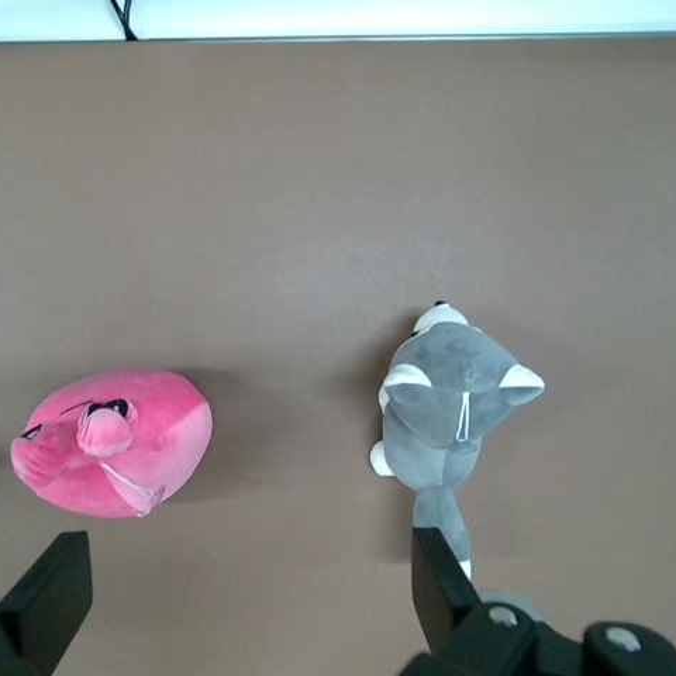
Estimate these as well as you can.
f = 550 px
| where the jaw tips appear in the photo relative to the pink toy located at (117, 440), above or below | below |
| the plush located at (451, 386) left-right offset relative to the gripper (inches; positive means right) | 6.1 |
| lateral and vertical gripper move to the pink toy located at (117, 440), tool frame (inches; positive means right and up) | -4.9, -2.0 |
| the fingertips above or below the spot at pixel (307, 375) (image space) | below |
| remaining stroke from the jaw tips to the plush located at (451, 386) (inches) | 12.0 |
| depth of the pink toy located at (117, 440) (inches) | 17.2 |
